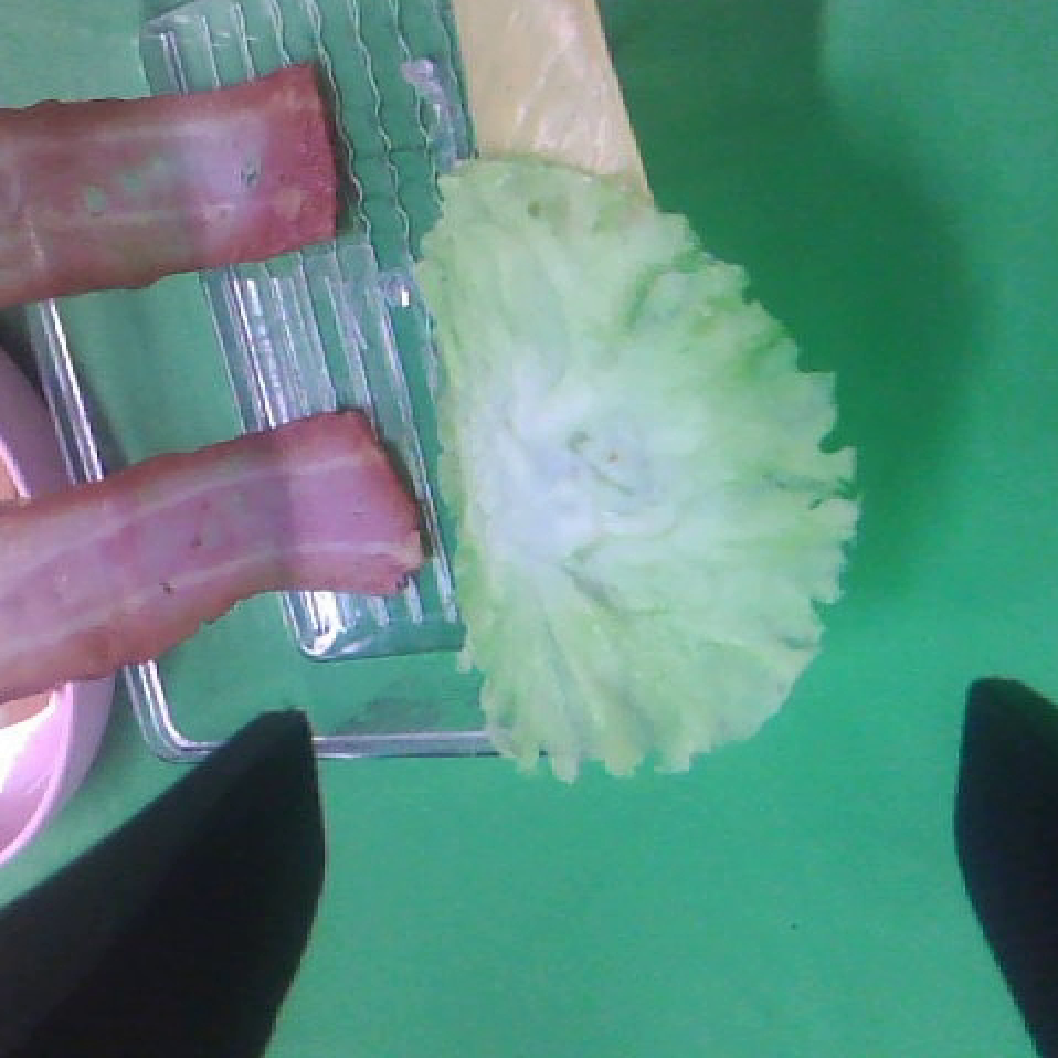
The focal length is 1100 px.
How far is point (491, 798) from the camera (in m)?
0.30
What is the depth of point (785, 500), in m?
0.19
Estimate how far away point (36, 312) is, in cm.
31.5
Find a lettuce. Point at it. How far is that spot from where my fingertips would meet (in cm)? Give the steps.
Where the fingertips would meet: pixel (619, 773), depth: about 12.0 cm
Lettuce: pixel (619, 473), depth: about 20.4 cm
Ahead = object depth - fingertip depth = 20.4 - 12.0 = 8.4 cm
Right of the fingertips: about 0.0 cm
Down from the fingertips: about -3.4 cm
Straight-line distance = sqrt(ahead^2 + right^2 + down^2) = sqrt(8.4^2 + 0.0^2 + (-3.4)^2) = 9.1 cm
